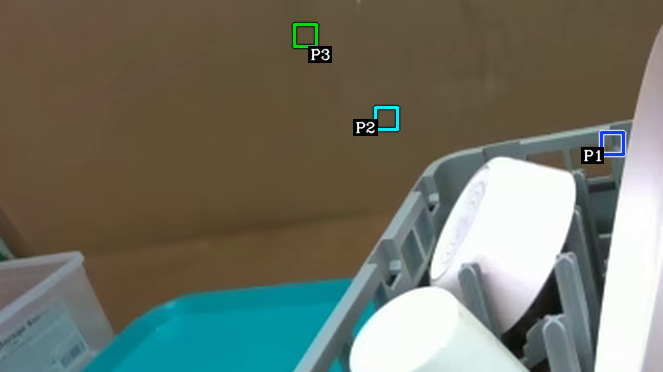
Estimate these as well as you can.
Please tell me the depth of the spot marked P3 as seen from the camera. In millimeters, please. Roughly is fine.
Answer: 649
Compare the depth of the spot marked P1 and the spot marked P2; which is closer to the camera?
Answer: spot marked P1
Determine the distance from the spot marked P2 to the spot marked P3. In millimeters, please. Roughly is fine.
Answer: 117
